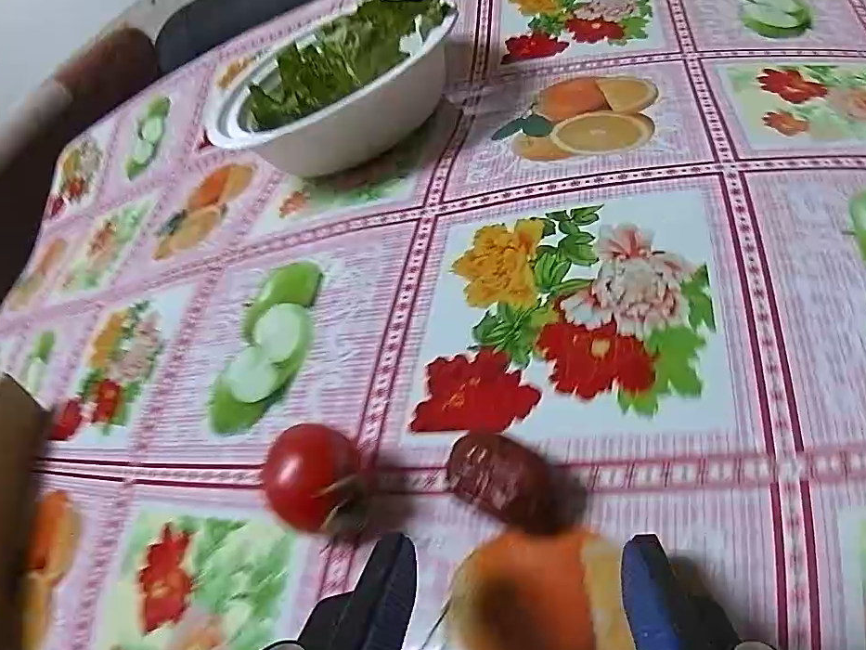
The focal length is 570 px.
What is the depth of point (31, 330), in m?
0.326
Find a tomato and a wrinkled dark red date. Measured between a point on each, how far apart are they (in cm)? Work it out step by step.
Tomato: at (312, 472), depth ≈ 14.6 cm
Wrinkled dark red date: at (492, 472), depth ≈ 14.0 cm
Offset across the image ≈ 4.9 cm
Depth offset = 14.6 - 14.0 = 0.6 cm
Total distance = √(offset across the image² + depth offset²) = √(4.9² + 0.6²) = 4.9 cm
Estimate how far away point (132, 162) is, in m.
0.388
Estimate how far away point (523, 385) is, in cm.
17.3
